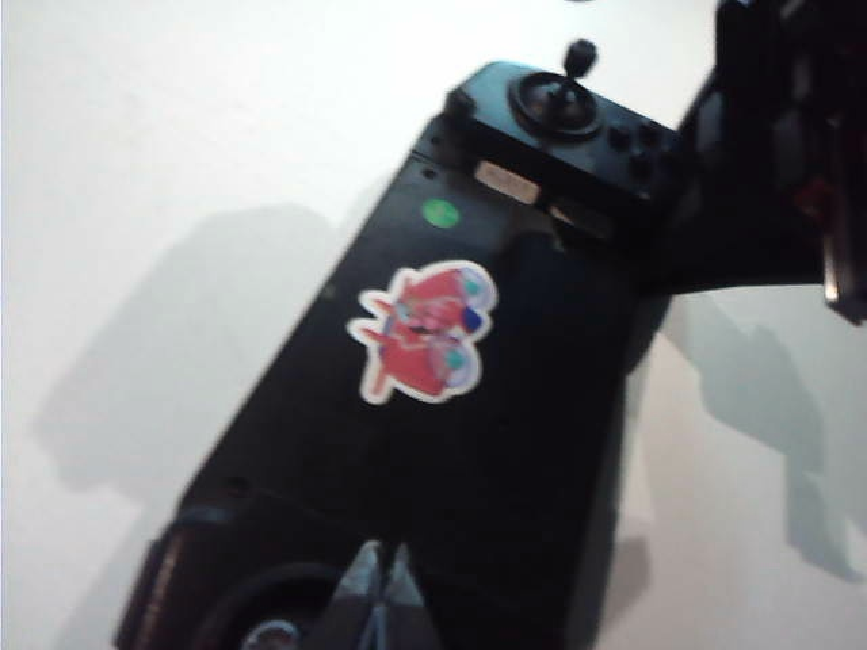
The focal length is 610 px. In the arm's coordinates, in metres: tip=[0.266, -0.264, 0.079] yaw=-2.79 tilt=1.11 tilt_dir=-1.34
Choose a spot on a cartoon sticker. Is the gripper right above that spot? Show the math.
Cartoon sticker: at (428, 321)
Spot straight below the gripper: (340, 626)
Gap right in the picture ≈ 0.012 m
Gap up in the picture ≈ 0.067 m
Picture right, in the arm's axes = (cos(yaw), sin(yaw)) = (cos(-2.79), sin(-2.79)) = (-0.939, -0.344)
Picture up, in the arm's axes = (-sin(yaw), cos(yaw)) = (0.344, -0.939)
Move = gap right × picture right + gap up × picture up = 0.012 × (-0.939, -0.344) + 0.067 × (0.344, -0.939) = (0.012, -0.067) m
Goal = tip + move = (0.266, -0.264) + (0.012, -0.067) = (0.278, -0.331) m
Length of the move = √(0.012² + (-0.067)²) = 0.068 m
Lined up (within 0.02 m)? 0.068 ≥ 0.02, so no
